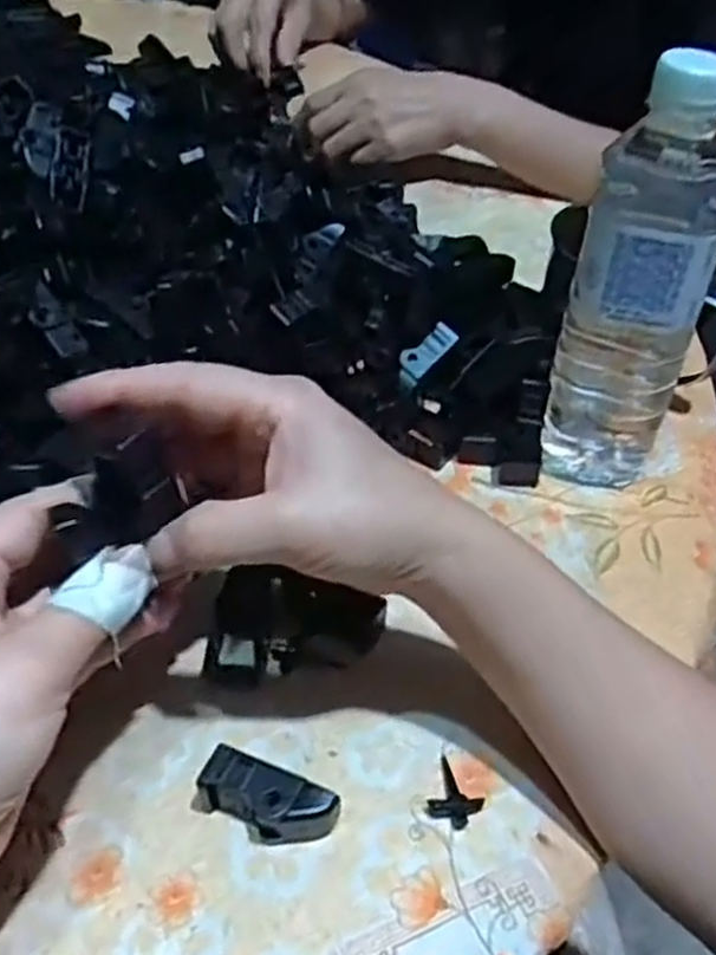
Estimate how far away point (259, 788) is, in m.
0.31
